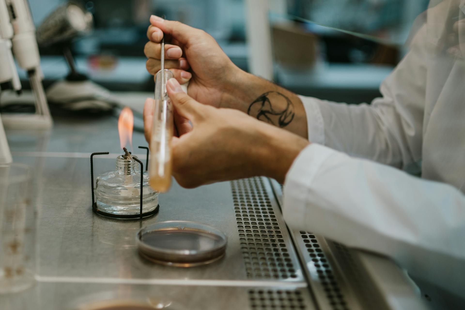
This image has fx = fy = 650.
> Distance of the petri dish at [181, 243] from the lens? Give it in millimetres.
684
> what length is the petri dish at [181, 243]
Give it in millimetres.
94
